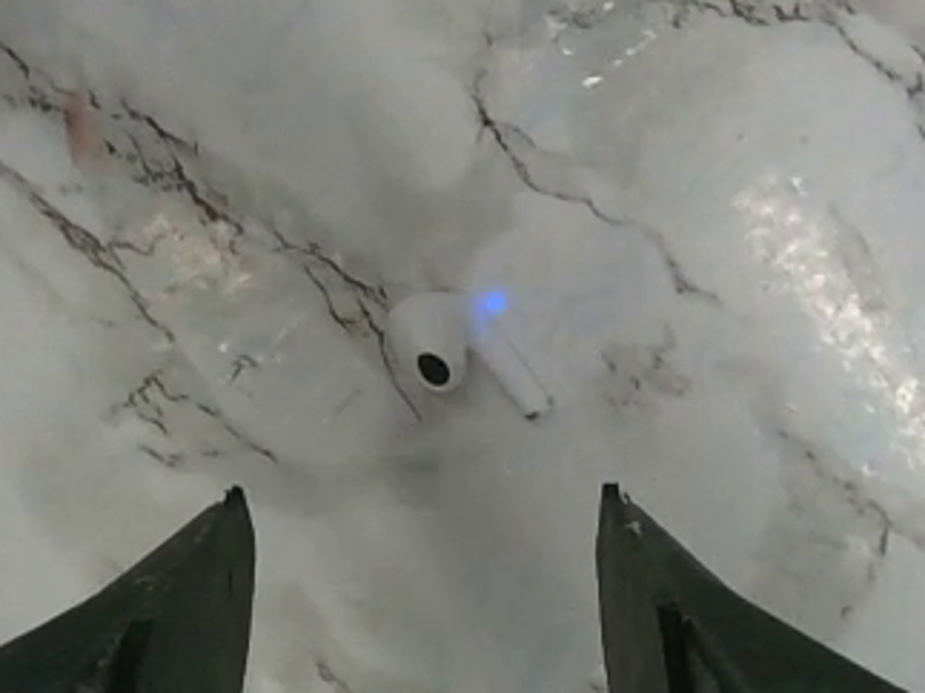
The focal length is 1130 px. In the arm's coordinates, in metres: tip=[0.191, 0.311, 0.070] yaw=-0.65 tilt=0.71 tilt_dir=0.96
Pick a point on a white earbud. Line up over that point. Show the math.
White earbud: pixel (433, 327)
Where the gripper would land: (445, 445)
Gap right in the picture ≈ -0.002 m
Gap up in the picture ≈ 0.021 m
Picture right, in the arm's axes = (cos(yaw), sin(yaw)) = (cos(-0.65), sin(-0.65)) = (0.796, -0.605)
Picture up, in the arm's axes = (-sin(yaw), cos(yaw)) = (0.605, 0.796)
Move = gap right × picture right + gap up × picture up = -0.002 × (0.796, -0.605) + 0.021 × (0.605, 0.796) = (0.011, 0.018) m
Target = tip + move = (0.191, 0.311) + (0.011, 0.018) = (0.202, 0.329) m
Distance to move = √(0.011² + 0.018²) = 0.021 m
Lined up already (within 0.02 m)? 0.021 ≥ 0.02, so no
